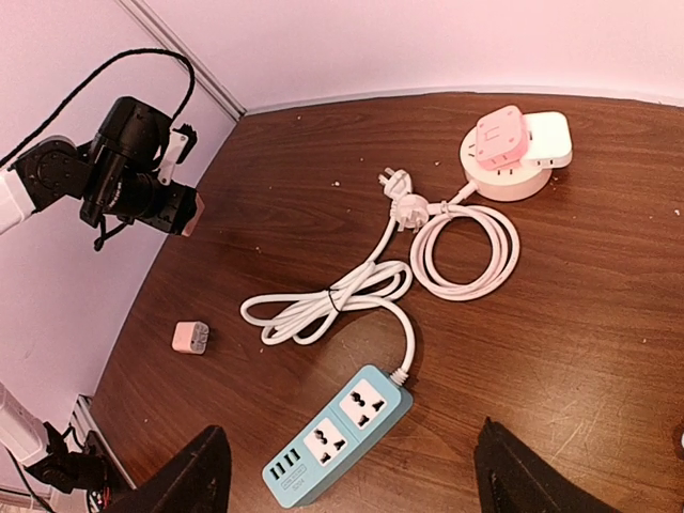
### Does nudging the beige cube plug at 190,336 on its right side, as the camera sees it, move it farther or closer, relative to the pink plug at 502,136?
farther

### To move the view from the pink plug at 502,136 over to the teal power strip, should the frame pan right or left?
left

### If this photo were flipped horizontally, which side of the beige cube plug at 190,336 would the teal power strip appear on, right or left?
left

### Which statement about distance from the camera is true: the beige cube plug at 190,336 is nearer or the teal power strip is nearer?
the teal power strip is nearer

